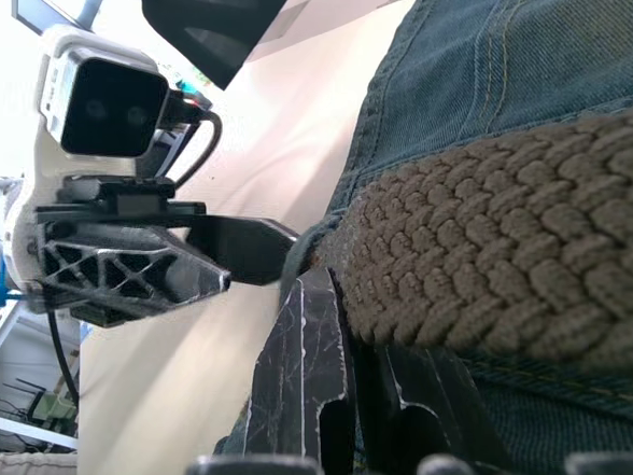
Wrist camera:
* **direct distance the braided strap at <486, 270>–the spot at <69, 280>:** 0.14 m
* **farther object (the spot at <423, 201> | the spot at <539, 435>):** the spot at <539, 435>
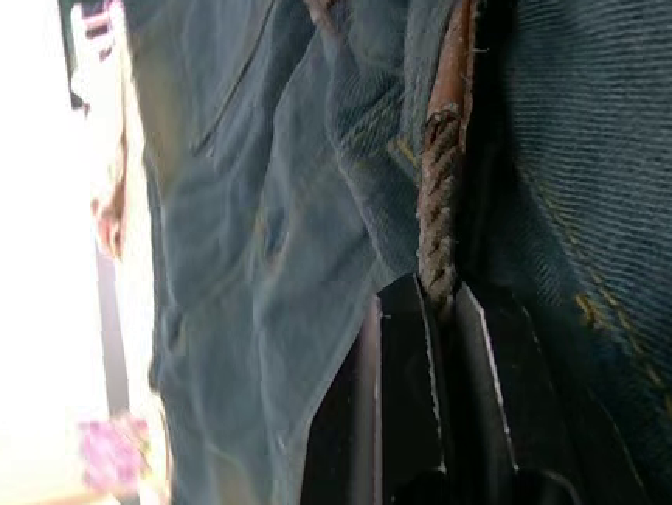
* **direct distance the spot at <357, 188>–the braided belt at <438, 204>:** 0.04 m
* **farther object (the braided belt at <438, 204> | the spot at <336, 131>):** the spot at <336, 131>
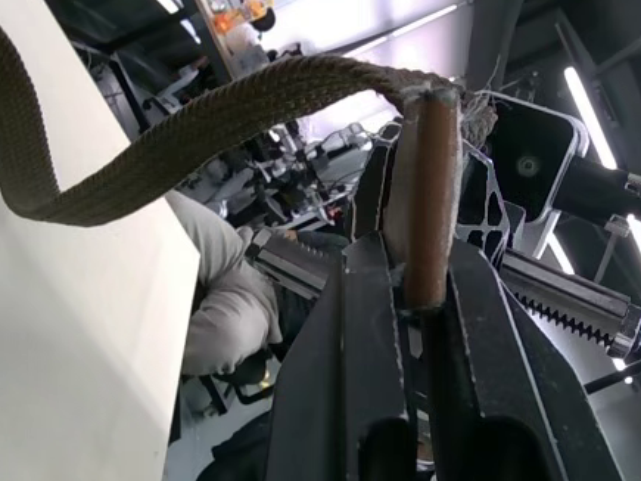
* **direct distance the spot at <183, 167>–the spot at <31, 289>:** 0.19 m
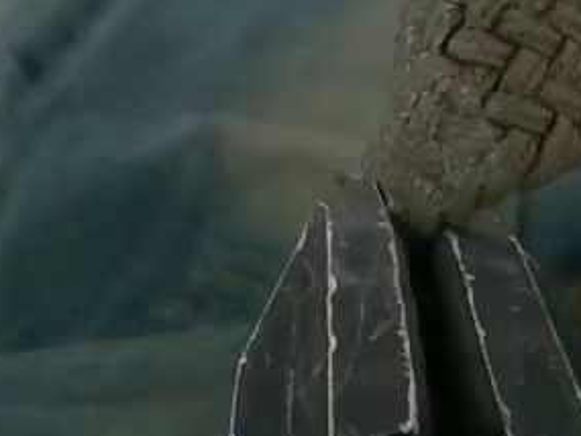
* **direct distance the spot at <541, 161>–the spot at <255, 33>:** 0.21 m
